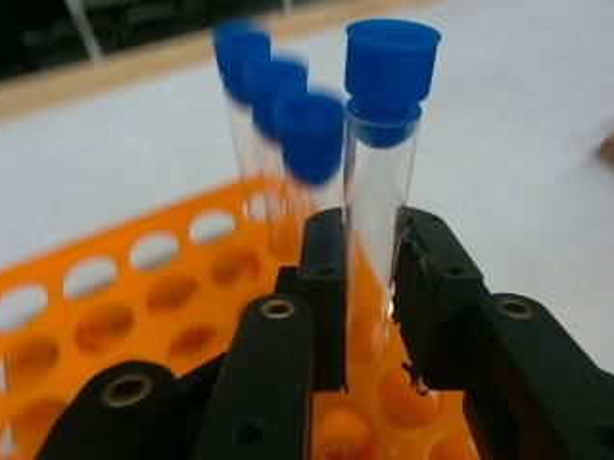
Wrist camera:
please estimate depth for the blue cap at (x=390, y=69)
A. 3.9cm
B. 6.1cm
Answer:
B
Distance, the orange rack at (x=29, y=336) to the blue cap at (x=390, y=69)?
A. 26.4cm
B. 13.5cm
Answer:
B
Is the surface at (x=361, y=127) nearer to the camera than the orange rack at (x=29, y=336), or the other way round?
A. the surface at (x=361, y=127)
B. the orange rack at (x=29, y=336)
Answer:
A
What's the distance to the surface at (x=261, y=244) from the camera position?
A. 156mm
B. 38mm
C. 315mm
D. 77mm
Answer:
A
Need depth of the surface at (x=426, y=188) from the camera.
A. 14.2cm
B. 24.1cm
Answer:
B
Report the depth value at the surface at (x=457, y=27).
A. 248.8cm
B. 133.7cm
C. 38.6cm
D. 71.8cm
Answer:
C
